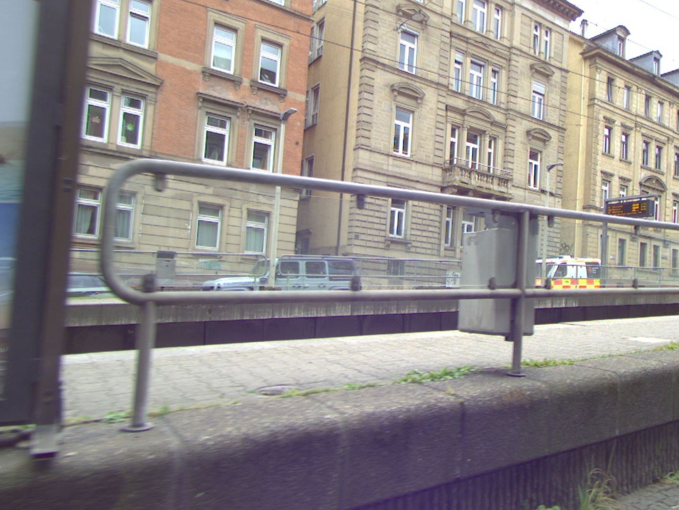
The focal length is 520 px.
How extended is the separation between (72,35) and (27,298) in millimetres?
807

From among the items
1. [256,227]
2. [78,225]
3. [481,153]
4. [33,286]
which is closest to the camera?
[33,286]

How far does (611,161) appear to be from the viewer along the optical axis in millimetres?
33637

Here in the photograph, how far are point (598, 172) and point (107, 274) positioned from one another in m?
36.3

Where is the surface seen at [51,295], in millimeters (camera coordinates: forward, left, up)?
(1615, 840, -114)

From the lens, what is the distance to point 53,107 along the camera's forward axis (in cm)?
173

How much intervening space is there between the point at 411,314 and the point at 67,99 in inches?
459

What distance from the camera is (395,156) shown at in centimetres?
2511

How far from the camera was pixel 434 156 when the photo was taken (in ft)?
85.8

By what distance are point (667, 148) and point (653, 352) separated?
135 feet

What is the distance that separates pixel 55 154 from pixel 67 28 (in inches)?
14.5

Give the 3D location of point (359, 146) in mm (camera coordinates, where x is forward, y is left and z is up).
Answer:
(24137, -965, 4781)

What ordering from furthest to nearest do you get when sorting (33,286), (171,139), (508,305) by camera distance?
(171,139) > (508,305) > (33,286)

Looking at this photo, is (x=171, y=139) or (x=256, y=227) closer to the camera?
(x=171, y=139)

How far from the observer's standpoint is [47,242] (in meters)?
1.69

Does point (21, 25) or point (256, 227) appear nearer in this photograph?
point (21, 25)

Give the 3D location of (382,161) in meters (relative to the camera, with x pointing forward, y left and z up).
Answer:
(24.72, -2.06, 4.26)

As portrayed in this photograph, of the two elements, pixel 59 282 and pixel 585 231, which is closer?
pixel 59 282

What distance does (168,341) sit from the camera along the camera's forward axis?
10.1 metres

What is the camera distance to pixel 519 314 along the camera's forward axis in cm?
281

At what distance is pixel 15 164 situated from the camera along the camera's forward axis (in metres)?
1.71

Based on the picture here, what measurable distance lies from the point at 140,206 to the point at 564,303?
1609cm

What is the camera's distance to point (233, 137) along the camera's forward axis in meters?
21.2
